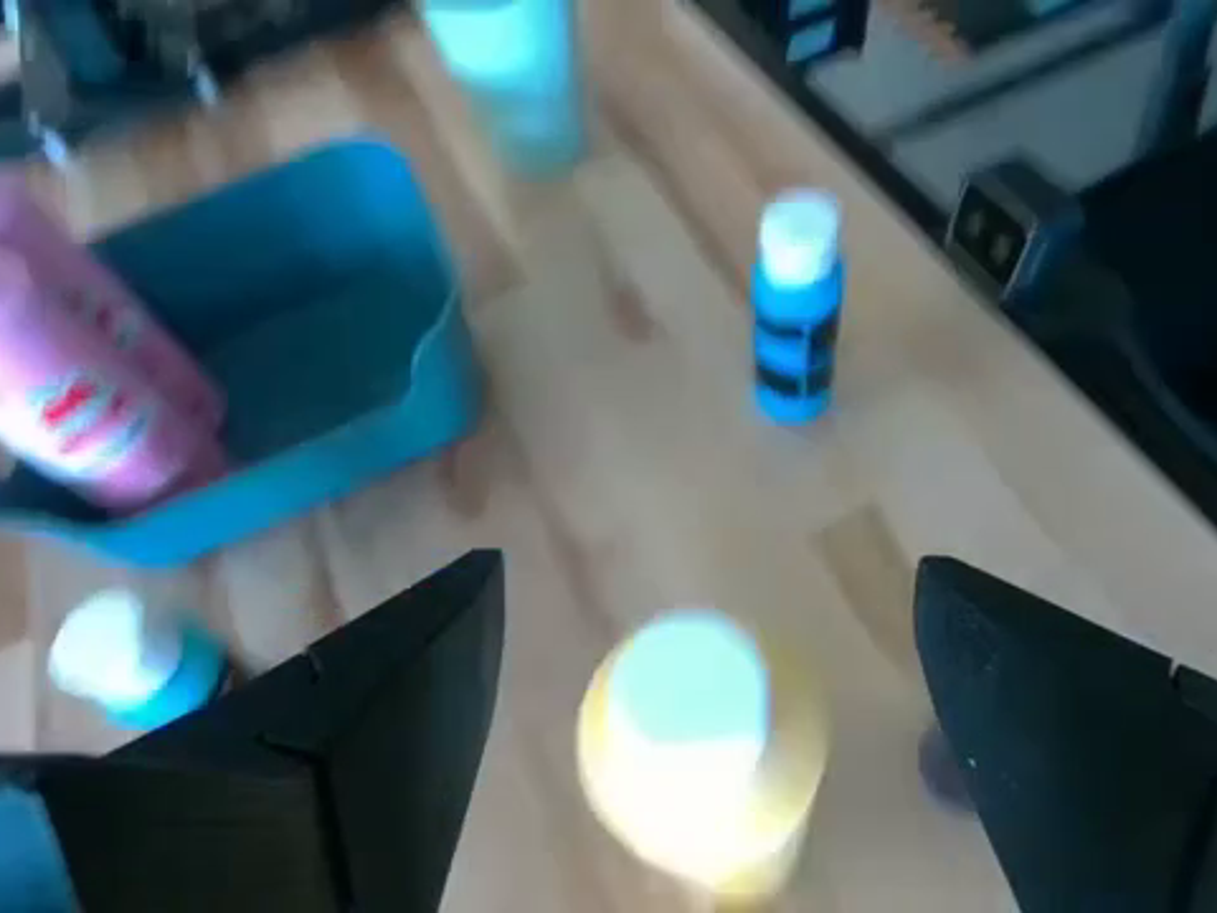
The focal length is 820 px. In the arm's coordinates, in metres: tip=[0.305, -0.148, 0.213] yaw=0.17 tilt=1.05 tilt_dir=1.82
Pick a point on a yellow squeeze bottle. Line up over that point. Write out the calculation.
Yellow squeeze bottle: at (695, 744)
Where the gripper would land: (729, 707)
Offset right in the picture ≈ -0.006 m
Offset up in the picture ≈ -0.006 m
Picture right, in the arm's axes = (cos(yaw), sin(yaw)) = (cos(0.17), sin(0.17)) = (0.986, 0.169)
Picture up, in the arm's axes = (-sin(yaw), cos(yaw)) = (-0.169, 0.986)
Move = offset right × picture right + offset up × picture up = -0.006 × (0.986, 0.169) + (-0.006) × (-0.169, 0.986) = (-0.005, -0.007) m
Target = tip + move = (0.305, -0.148) + (-0.005, -0.007) = (0.300, -0.155) m
Length of the move = √((-0.005)² + (-0.007)²) = 0.009 m
Lined up before moving (within 0.02 m)? 0.009 < 0.02, so yes
